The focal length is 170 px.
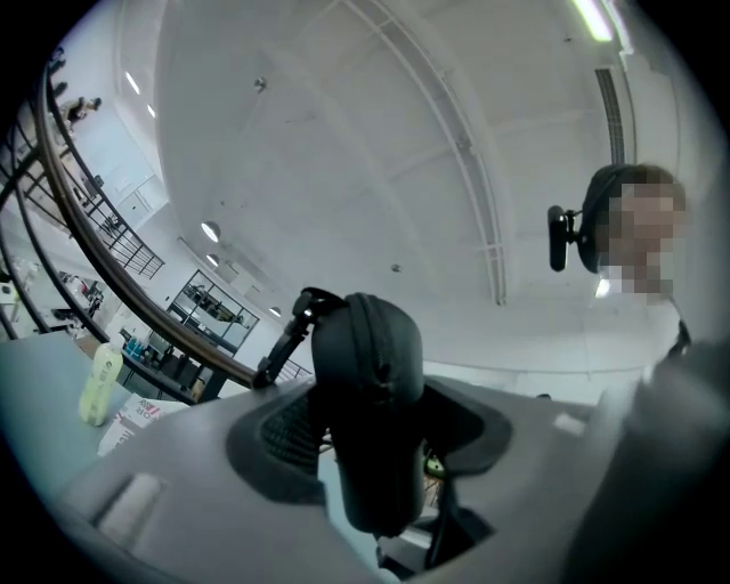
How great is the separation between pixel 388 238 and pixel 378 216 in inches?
19.09

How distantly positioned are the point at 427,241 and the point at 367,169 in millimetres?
1492

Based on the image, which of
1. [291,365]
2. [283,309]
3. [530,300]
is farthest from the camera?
[283,309]

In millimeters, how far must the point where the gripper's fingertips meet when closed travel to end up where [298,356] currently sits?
6558

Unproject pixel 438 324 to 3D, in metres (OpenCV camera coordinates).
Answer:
(1.438, 0.724, 3.476)

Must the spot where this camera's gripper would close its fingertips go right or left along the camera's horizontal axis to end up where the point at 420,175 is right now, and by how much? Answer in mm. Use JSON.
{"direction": "right", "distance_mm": 648}

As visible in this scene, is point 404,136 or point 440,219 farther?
point 440,219

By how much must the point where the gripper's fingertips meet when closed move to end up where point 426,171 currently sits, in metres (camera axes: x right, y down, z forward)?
(0.708, -1.602, 1.809)

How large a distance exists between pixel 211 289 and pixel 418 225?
7808 mm

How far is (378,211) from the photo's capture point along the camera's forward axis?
2.700 metres

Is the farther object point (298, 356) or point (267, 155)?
point (298, 356)

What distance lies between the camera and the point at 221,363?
19.16 inches

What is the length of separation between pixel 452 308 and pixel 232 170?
5.576 meters

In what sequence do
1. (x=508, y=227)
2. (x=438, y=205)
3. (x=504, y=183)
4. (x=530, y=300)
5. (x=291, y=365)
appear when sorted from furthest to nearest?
(x=291, y=365) > (x=530, y=300) > (x=438, y=205) > (x=508, y=227) > (x=504, y=183)

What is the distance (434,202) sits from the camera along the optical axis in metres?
2.217

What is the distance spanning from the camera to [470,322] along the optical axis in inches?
122.43

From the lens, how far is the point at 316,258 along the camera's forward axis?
14.583ft

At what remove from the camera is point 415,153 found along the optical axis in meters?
1.778

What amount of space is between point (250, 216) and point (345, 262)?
2.807m

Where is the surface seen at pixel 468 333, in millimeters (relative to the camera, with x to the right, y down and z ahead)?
(1874, 832, 3005)

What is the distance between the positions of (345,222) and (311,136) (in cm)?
159.8

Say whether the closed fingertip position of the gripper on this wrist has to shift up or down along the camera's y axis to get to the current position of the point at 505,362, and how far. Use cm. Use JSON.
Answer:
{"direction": "down", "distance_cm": 114.7}

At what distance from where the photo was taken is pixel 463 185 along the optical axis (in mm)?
1848

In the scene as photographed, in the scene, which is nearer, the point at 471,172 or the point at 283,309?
the point at 471,172

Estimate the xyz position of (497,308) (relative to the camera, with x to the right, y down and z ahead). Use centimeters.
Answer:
(249.4, 35.5, 292.4)

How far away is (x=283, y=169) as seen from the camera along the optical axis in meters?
2.510

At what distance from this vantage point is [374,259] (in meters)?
3.671
